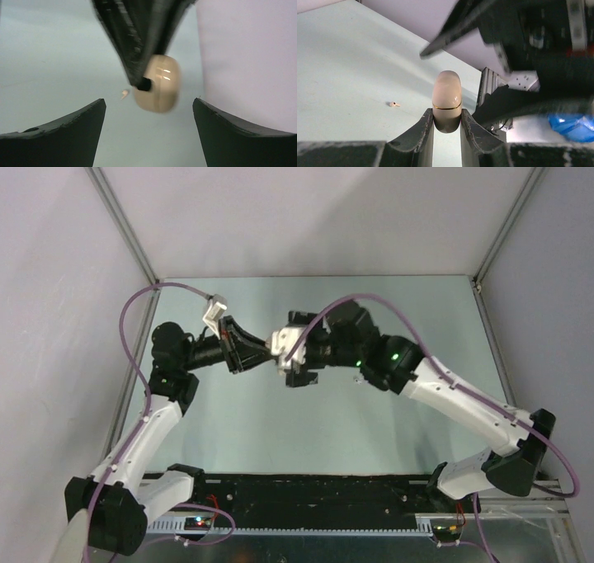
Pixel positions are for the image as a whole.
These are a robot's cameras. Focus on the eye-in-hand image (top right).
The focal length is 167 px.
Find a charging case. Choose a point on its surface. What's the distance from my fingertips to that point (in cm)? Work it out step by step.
Where the fingertips would meet: at (448, 112), depth ≈ 14.9 cm
Charging case: at (447, 94), depth ≈ 12.2 cm
Forward = object depth − fingertip depth = 12.2 − 14.9 = -2.7 cm
Right of the fingertips ≈ -0.1 cm
Down from the fingertips ≈ -1.6 cm
Distance = √(forward² + right² + down²) = √((-2.7)² + (-0.1)² + (-1.6)²) = 3.1 cm
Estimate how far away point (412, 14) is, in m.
0.808
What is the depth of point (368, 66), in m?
0.551
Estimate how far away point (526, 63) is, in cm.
18.9
